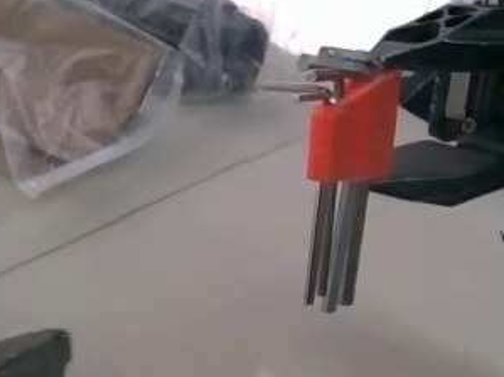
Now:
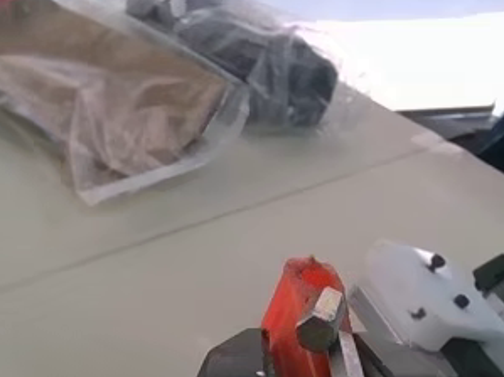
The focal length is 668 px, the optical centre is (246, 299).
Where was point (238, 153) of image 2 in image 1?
[176, 126]
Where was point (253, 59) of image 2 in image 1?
[184, 25]
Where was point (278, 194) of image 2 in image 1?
[223, 166]
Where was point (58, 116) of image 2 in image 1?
out of view
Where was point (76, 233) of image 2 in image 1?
[18, 228]
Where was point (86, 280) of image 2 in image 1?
[37, 281]
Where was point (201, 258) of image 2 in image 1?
[155, 244]
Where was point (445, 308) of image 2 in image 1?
moved
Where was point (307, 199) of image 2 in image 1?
[253, 169]
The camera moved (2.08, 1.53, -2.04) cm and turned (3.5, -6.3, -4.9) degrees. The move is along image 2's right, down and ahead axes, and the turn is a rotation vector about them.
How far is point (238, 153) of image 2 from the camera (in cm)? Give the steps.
Same point in image 1: (176, 126)
Lens distortion: small
With the camera's turn undone = (176, 126) rotated by (-3.5, 6.3, 4.9) degrees = (263, 167)
Parallax in x = 263 - 238 = 25 px
Pixels from centre = 263 - 246 = 17 px
Depth = (focal length * move right - pixels from centre * move ahead) / parallax = (668 * 2.08 - 17 * (-2.04)) / 25 = (1389.44 - (-34.68)) / 25 = 1424.12 / 25 = 57.0 cm
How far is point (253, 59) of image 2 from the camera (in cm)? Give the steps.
Same point in image 1: (184, 25)
Lens distortion: small
With the camera's turn undone = (184, 25) rotated by (-3.5, 6.3, 4.9) degrees = (279, 71)
Parallax in x = 279 - 253 = 26 px
Pixels from centre = 279 - 246 = 33 px
Depth = (focal length * move right - pixels from centre * move ahead) / parallax = (668 * 2.08 - 33 * (-2.04)) / 26 = (1389.44 - (-67.32)) / 26 = 1456.76 / 26 = 56.0 cm
